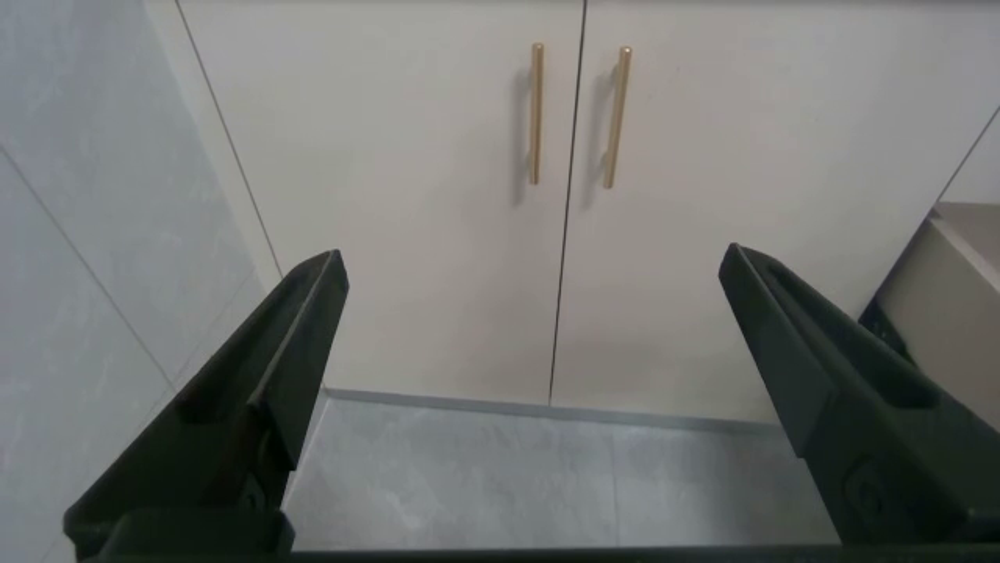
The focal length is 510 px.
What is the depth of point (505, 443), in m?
0.93
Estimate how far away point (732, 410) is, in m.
0.82
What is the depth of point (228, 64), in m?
0.52
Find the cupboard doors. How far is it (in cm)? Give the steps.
Pixel: (578, 219)
Edge pixels: (572, 186), (922, 218)
Size in pixels = √((922 − 572)² + (218 − 186)²) = 351 px
Actual size ≈ 39.3 cm
Depth = focal length × actual size ÷ size in pixels = 510 × 39.3 ÷ 351 = 57.1 cm
